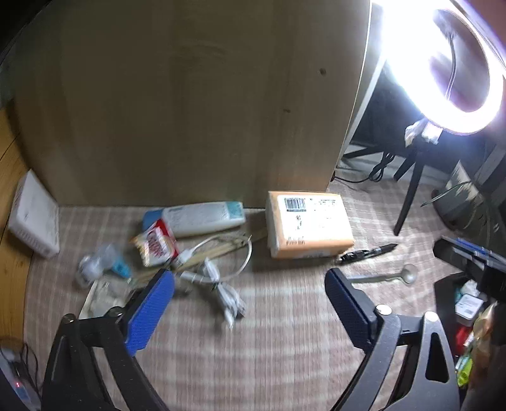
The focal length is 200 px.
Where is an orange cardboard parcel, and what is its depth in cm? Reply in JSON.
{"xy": [308, 229], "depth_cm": 23.6}
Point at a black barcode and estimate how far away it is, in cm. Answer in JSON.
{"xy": [296, 204], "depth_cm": 25.1}
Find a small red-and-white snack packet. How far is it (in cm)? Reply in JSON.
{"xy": [156, 243], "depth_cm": 22.7}
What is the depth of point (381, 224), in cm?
30.6
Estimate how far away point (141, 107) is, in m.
0.157
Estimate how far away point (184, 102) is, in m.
0.165
